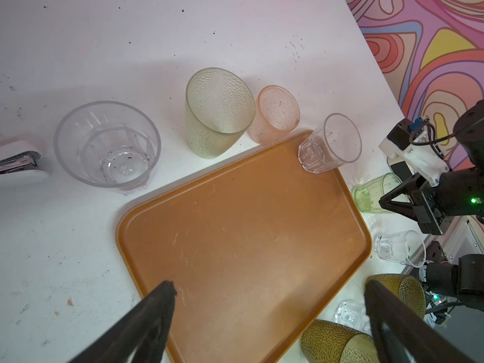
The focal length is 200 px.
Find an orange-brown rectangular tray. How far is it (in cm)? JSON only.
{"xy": [256, 237], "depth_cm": 32.5}
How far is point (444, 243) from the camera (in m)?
0.547
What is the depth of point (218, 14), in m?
0.399
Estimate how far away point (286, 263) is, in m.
0.337
